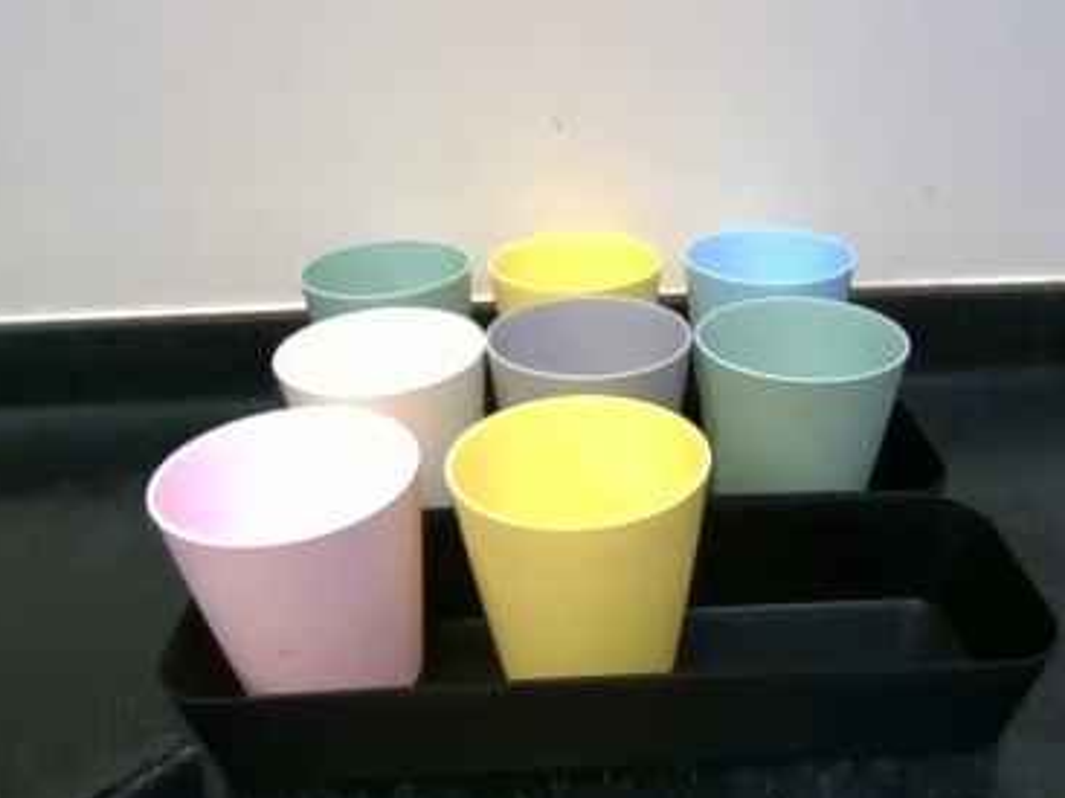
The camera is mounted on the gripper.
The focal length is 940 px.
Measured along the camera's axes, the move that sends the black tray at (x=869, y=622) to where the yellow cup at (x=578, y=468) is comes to 4 inches to the left, 2 inches up and 2 inches back.
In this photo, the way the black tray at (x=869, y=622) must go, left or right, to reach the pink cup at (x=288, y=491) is left.
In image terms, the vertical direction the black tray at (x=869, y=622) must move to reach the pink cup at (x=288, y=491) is up.
